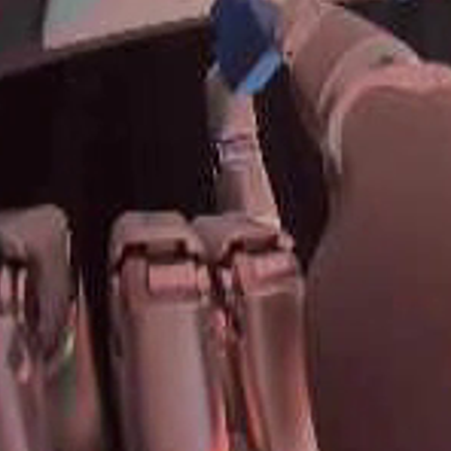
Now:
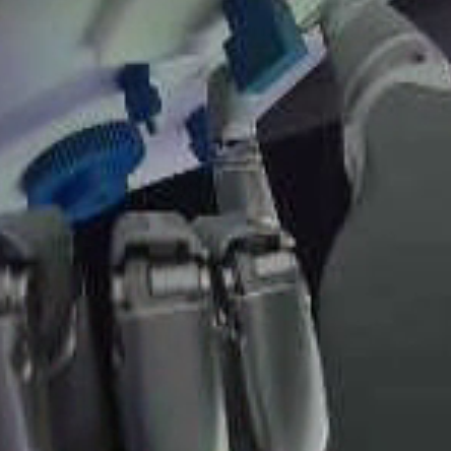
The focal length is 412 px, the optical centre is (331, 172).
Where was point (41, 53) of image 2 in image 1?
out of view
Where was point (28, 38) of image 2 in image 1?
out of view
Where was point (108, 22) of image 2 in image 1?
out of view
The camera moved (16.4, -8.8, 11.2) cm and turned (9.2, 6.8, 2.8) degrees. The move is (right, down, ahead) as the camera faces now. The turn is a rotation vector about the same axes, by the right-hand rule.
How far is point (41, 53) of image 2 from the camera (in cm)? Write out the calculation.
Match in image 1: out of view, so can't triangulate
Depth by eye ~ 10.2 cm
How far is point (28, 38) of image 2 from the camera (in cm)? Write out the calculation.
Match in image 1: out of view, so can't triangulate
Depth by eye ~ 9.3 cm
